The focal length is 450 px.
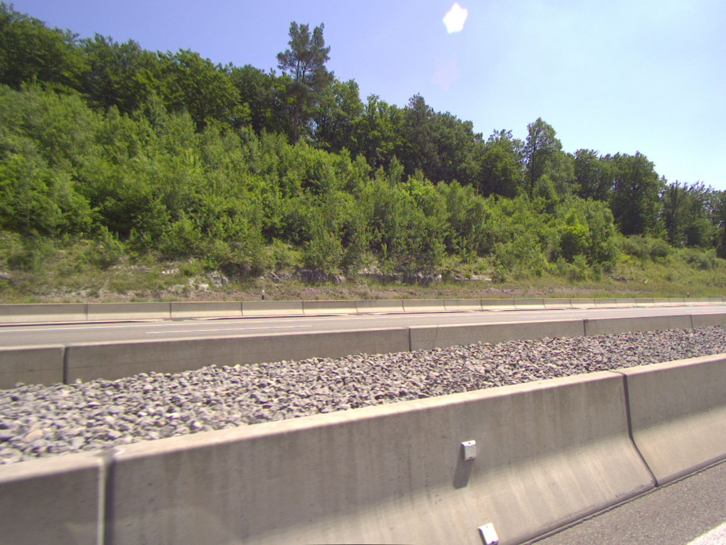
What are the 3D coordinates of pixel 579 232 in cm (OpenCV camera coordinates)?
(2652, -470, 5469)

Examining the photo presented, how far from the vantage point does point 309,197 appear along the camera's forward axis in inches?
1424

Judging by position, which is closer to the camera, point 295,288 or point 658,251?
point 295,288

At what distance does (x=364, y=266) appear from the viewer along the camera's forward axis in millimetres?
36375

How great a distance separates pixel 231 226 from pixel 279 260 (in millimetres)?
4057

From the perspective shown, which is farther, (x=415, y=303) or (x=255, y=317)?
(x=415, y=303)

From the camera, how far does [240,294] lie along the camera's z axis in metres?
28.8

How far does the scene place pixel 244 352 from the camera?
4.40 meters

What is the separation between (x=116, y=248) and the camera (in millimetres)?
27037

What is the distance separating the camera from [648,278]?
5884cm

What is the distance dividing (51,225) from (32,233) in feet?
15.0

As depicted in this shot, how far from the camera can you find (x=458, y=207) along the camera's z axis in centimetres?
4642

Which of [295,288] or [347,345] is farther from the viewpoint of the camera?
[295,288]

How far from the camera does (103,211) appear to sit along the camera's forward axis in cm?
3102

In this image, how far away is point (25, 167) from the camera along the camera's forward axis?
95.3ft

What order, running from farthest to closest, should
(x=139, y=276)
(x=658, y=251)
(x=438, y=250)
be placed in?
(x=658, y=251) → (x=438, y=250) → (x=139, y=276)

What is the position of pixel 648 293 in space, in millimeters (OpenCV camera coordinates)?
(33815, 2376, 52946)

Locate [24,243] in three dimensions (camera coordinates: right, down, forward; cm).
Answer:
(-1848, -153, 2442)

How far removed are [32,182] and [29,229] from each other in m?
3.43

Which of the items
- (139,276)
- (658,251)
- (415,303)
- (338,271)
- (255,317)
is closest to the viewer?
(255,317)

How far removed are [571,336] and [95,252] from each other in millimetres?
28243

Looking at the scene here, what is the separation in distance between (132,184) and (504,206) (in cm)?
4182

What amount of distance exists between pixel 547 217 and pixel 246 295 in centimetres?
4442
